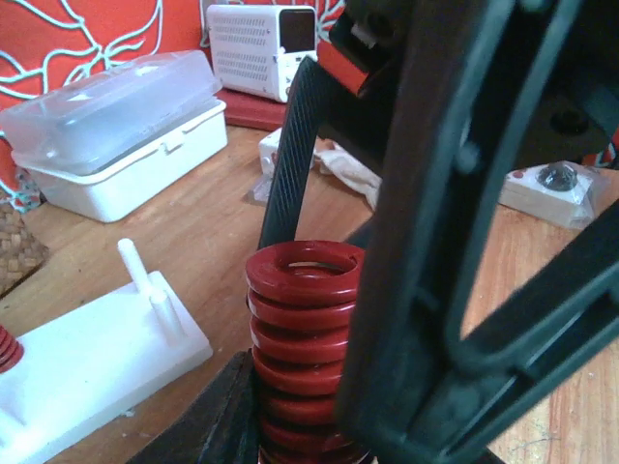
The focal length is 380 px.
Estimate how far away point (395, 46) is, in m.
0.094
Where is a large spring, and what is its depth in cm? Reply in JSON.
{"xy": [304, 282], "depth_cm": 6.6}
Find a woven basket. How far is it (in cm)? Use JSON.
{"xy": [22, 251], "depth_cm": 38.2}
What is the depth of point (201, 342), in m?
0.314
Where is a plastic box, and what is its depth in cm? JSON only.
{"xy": [89, 123], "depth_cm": 42.0}
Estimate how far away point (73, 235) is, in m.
0.466
